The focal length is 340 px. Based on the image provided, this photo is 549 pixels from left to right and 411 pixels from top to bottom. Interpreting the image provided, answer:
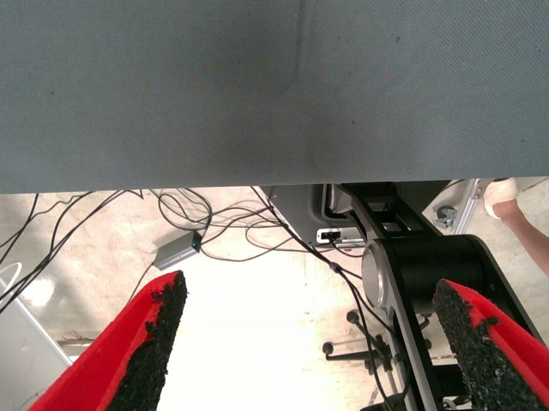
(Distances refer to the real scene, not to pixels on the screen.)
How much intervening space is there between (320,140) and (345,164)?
0.91 inches

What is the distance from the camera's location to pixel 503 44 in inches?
6.44

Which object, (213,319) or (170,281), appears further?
(213,319)

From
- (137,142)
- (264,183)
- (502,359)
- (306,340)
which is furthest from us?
(306,340)

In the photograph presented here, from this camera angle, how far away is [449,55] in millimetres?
165

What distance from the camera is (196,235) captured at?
1.320 meters

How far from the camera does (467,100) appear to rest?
180mm

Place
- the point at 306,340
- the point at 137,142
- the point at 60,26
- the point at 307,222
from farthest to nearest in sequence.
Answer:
1. the point at 306,340
2. the point at 307,222
3. the point at 137,142
4. the point at 60,26

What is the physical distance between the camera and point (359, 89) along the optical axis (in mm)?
173

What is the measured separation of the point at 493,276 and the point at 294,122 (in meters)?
0.432

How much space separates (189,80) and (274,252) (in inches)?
50.10

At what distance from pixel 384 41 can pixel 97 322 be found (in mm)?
1887

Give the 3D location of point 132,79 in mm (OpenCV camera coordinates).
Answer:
(-72, -64, 162)

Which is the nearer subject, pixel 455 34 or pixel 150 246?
pixel 455 34

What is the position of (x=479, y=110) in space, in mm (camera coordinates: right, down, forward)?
(111, -55, 184)

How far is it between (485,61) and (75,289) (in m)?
1.738

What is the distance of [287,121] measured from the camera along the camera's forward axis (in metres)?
0.181

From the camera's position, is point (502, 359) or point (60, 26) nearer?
point (502, 359)

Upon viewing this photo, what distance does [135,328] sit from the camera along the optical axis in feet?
0.229

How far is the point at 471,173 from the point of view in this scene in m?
0.210

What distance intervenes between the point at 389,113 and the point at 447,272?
1.255 ft

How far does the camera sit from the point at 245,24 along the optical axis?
15.1 cm

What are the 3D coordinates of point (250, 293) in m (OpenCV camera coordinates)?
(-0.143, 0.398, 1.573)
